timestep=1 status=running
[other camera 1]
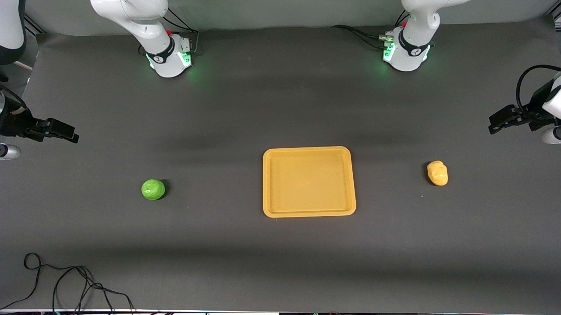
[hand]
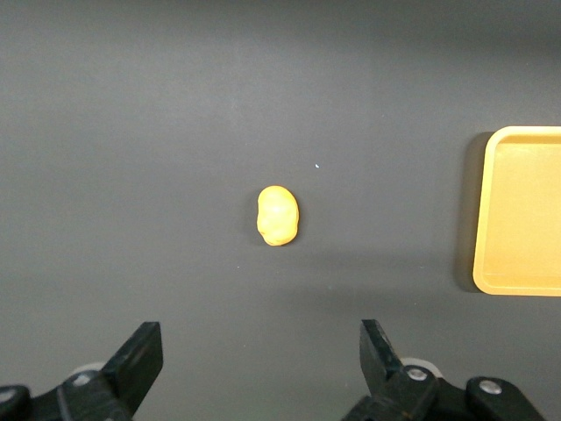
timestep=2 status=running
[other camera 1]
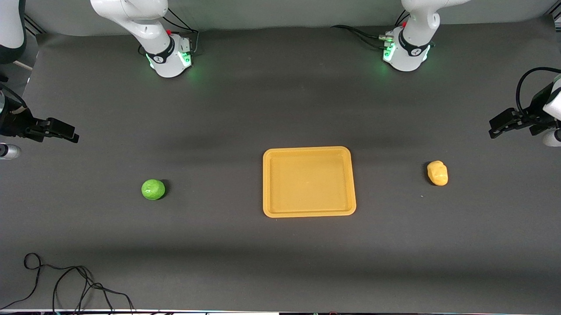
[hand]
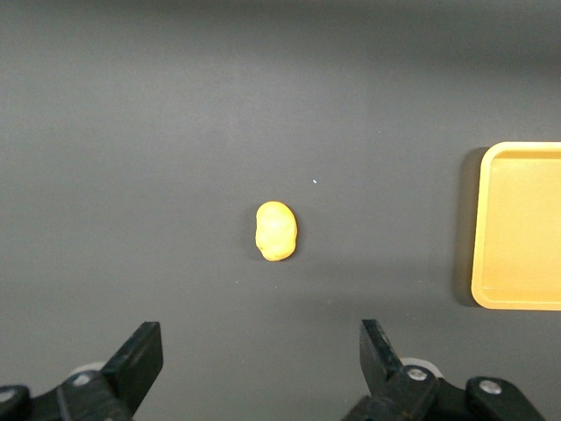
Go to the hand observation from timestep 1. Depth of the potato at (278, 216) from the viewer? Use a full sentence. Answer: Seen from the camera, the potato at (278, 216) lies at a depth of 51.0 centimetres.
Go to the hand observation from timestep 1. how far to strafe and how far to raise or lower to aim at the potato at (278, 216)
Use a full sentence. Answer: To point right at the potato at (278, 216), I need to shift 0.2 centimetres right and 2.9 centimetres up.
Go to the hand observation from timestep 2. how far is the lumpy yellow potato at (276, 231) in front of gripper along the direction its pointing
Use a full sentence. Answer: In the gripper's forward direction, the gap from the tips to the lumpy yellow potato at (276, 231) measures 35.1 centimetres.
